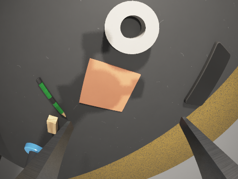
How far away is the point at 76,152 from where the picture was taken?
0.30 m

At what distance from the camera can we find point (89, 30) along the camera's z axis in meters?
0.14

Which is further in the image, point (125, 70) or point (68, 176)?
point (68, 176)

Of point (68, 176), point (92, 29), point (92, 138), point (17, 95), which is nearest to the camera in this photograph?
point (92, 29)

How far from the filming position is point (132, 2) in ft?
0.35

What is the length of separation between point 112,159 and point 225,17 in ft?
1.71

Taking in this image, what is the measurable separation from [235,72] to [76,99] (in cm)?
221.2

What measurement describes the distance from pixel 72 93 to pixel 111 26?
0.421 ft

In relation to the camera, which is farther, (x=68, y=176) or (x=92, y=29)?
(x=68, y=176)

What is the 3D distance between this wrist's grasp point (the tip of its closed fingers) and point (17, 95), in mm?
237

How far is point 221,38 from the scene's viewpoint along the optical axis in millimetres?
151

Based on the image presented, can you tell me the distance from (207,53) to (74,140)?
372mm

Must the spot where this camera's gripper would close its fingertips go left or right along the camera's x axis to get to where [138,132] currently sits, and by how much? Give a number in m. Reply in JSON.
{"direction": "right", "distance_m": 0.042}

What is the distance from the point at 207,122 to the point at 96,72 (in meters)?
2.55

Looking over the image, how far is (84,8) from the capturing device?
0.12 meters

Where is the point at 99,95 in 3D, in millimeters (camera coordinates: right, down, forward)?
(-34, 11, 193)

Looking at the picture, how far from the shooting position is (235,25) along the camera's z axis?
13.0cm

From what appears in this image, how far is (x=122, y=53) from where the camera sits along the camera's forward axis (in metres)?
0.16

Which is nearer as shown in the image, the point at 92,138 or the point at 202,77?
the point at 202,77

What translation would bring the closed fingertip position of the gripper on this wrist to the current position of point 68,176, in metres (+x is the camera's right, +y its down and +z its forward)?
(-0.315, 0.474, 0.388)

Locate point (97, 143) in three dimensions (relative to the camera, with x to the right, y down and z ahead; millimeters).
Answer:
(-59, 145, 281)

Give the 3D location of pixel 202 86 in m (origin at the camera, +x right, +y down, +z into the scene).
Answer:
(0.183, -0.006, 0.204)

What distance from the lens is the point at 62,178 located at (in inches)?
20.50

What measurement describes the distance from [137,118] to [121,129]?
4.9 centimetres

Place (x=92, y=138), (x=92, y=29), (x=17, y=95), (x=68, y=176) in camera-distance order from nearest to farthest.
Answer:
1. (x=92, y=29)
2. (x=17, y=95)
3. (x=92, y=138)
4. (x=68, y=176)

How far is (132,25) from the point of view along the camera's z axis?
138 mm

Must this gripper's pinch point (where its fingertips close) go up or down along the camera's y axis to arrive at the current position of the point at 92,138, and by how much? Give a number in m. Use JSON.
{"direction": "down", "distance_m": 0.090}
